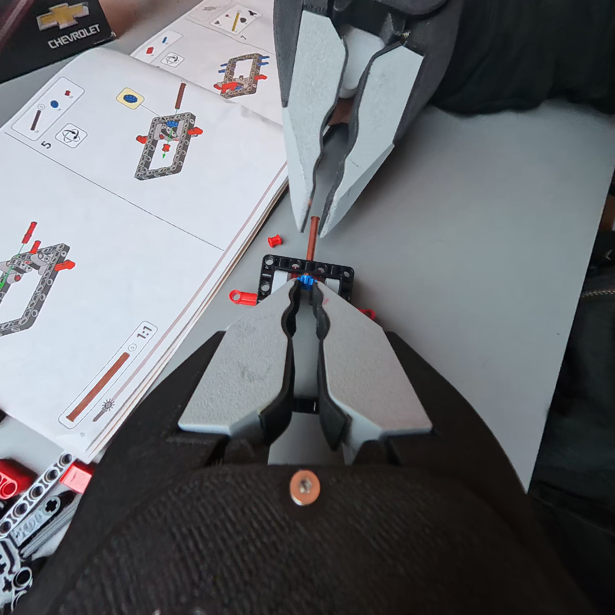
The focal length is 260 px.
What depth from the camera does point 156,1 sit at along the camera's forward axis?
0.890ft

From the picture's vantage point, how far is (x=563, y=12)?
8.33 inches

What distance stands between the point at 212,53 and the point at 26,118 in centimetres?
16.6

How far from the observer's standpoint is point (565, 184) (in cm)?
24.8

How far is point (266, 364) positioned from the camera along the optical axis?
8.2 cm

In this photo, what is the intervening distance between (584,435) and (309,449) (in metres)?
0.16

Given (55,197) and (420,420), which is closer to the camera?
(420,420)

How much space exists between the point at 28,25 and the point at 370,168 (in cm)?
29.8

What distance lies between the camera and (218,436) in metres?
0.06

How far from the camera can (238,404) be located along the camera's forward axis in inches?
2.74

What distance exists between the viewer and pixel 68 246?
16.9 centimetres

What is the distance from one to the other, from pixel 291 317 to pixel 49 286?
0.16 metres

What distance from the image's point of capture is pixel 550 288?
20.4cm

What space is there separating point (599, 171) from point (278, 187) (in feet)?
1.07

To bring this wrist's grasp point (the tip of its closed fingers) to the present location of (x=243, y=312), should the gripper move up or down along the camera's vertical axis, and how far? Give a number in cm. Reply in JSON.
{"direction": "down", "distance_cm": 1.8}

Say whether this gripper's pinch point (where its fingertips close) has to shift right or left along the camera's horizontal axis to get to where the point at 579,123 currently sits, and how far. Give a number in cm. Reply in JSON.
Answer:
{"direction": "right", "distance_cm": 30.0}

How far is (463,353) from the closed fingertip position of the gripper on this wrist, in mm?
120

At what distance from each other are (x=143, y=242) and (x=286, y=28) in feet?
0.48

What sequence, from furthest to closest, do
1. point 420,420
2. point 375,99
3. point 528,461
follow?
point 528,461
point 375,99
point 420,420

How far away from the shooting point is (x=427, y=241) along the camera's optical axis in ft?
0.68

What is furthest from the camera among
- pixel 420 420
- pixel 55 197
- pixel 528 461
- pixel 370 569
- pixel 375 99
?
pixel 55 197

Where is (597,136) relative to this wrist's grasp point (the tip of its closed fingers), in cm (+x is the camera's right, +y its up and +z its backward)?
(31.3, 17.0, -12.7)

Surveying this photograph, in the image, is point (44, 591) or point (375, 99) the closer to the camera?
point (44, 591)

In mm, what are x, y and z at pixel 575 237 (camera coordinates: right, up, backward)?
(234, 61, -225)

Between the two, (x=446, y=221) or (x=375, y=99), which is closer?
(x=375, y=99)

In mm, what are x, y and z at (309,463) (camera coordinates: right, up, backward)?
(1, -87, -144)

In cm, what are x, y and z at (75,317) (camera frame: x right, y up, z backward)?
(-14.0, -0.6, -15.5)
